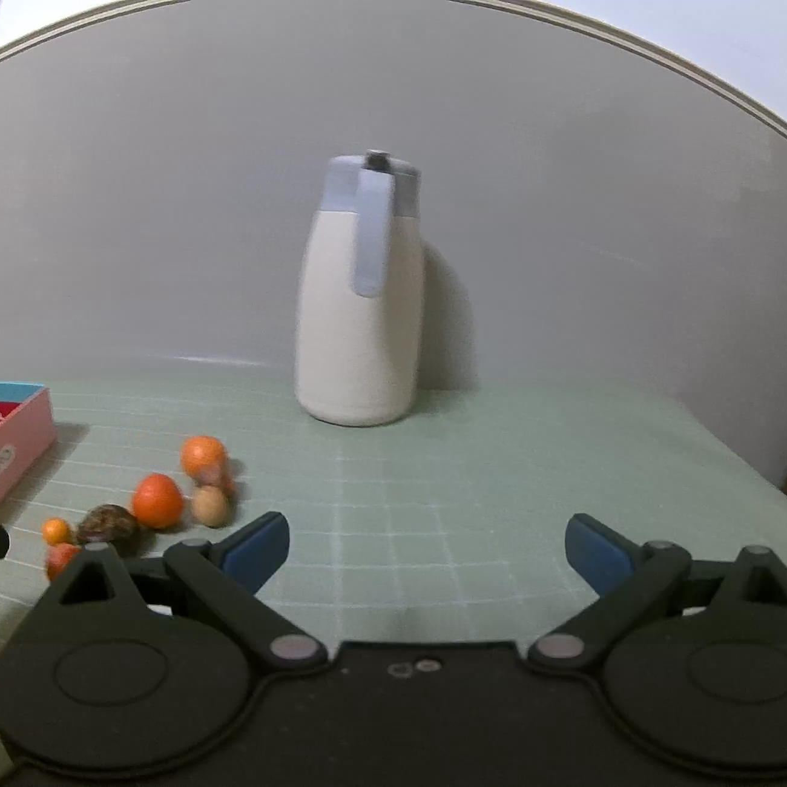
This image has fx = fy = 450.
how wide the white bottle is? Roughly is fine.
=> Maybe 12 cm.
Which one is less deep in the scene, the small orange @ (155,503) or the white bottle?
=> The small orange, by the look of it.
